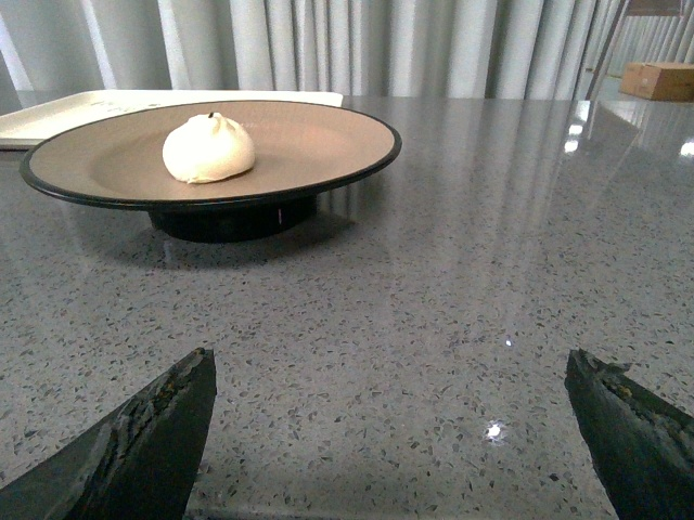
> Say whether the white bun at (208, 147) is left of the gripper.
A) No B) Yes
B
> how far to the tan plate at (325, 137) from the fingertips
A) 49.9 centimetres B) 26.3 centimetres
B
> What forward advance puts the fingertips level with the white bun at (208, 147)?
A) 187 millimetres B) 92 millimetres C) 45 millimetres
A
